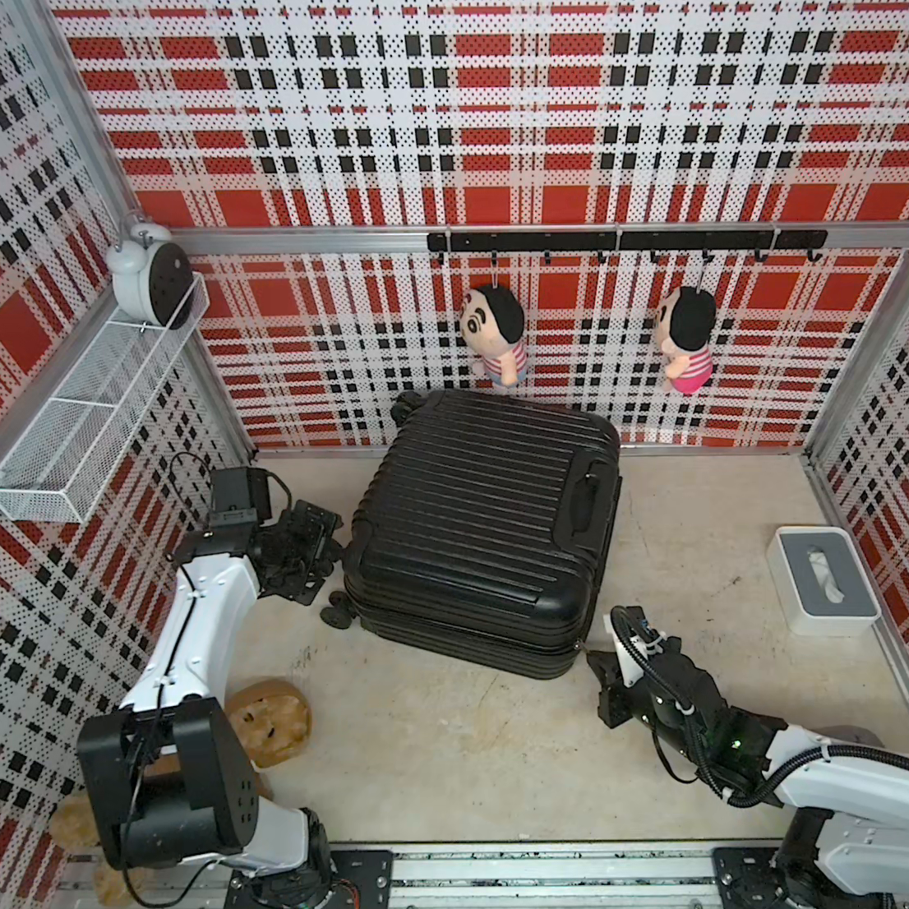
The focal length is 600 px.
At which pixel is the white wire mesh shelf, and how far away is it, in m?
(65, 461), 0.705 m
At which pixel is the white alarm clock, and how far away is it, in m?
(153, 275), 0.795 m
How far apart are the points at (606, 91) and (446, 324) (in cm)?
42.7
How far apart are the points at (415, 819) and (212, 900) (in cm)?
25.7
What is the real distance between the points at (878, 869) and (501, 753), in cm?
46.0
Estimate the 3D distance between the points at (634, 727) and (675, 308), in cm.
64.7
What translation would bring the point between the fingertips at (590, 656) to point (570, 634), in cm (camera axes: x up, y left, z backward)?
3.2, 2.8, 0.9
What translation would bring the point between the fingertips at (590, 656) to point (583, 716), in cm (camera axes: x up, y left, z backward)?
-10.2, 0.4, -5.3
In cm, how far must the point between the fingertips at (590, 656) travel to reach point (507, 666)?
13.7
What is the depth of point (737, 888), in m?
0.741
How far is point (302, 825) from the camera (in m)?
0.655
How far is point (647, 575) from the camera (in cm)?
105.0
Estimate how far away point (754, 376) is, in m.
1.165
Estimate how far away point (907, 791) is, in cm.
48.8
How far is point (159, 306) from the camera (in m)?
0.814
